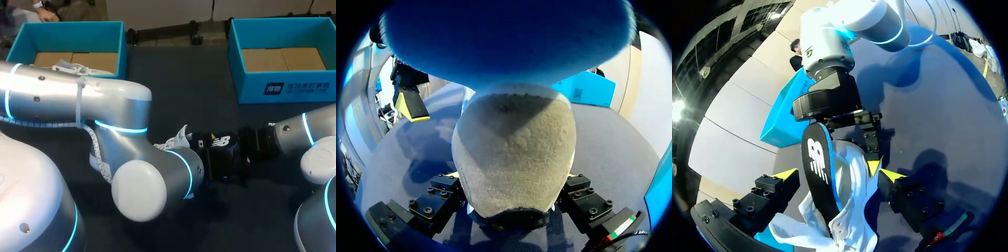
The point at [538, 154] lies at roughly 0.05 m from the camera.
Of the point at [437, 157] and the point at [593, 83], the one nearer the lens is the point at [437, 157].
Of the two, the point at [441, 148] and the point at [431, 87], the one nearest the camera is the point at [441, 148].
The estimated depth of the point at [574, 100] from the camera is 0.37 m.
